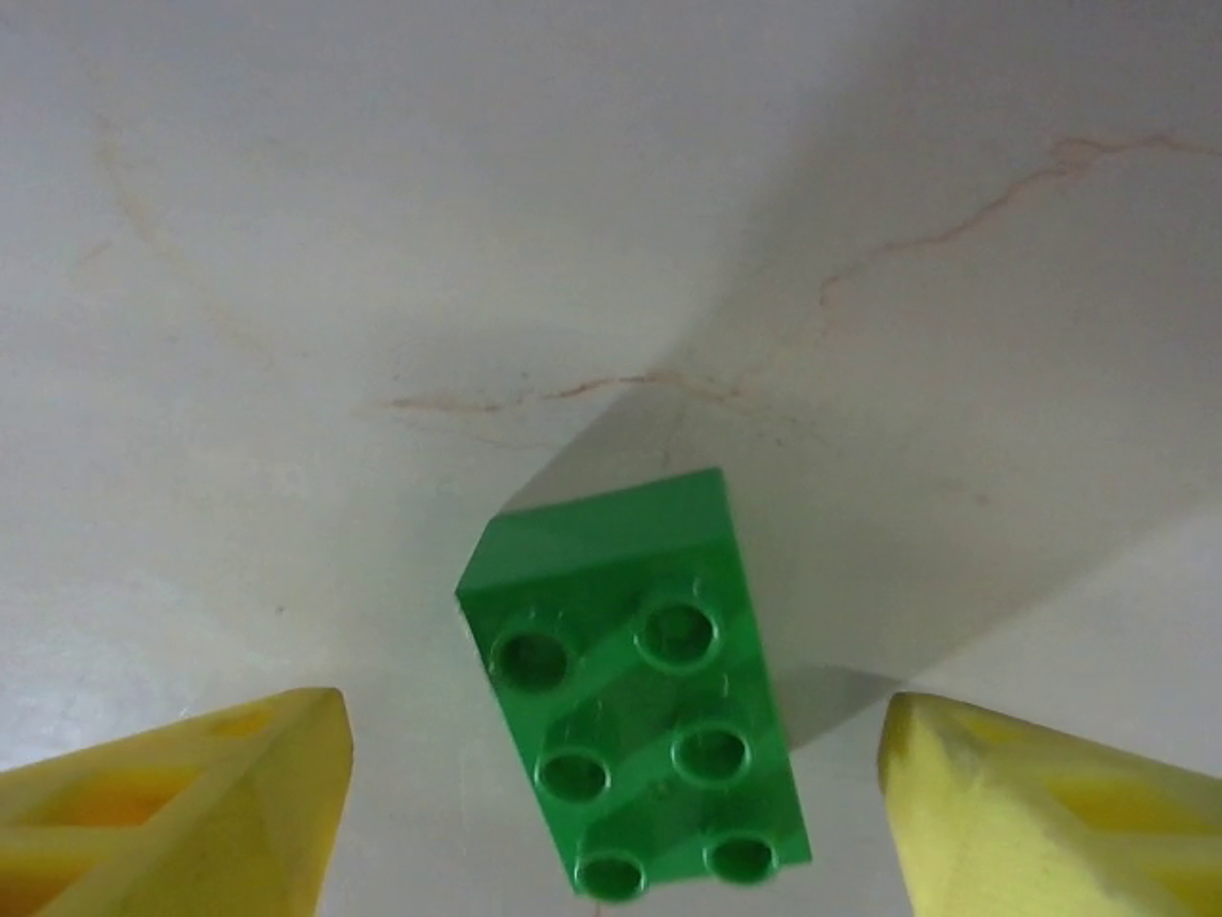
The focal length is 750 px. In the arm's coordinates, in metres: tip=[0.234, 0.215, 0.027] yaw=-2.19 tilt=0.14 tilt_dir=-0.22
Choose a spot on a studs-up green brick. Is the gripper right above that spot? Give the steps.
Studs-up green brick: pixel (604, 602)
Where the gripper would land: (618, 727)
Gap right in the picture ~ -0.001 m
Gap up in the picture ~ 0.021 m
Picture right, in the arm's axes = (cos(yaw), sin(yaw)) = (cos(-2.19), sin(-2.19)) = (-0.580, -0.814)
Picture up, in the arm's axes = (-sin(yaw), cos(yaw)) = (0.814, -0.580)
Move = gap right * picture right + gap up * picture up = -0.001 * (-0.580, -0.814) + 0.021 * (0.814, -0.580) = (0.018, -0.011) m
Goal = tip + move = (0.234, 0.215) + (0.018, -0.011) = (0.252, 0.204) m
Length of the move = sqrt(0.018**2 + (-0.011)**2) = 0.021 m
Lined up (within 0.02 m)? 0.021 >= 0.02, so no
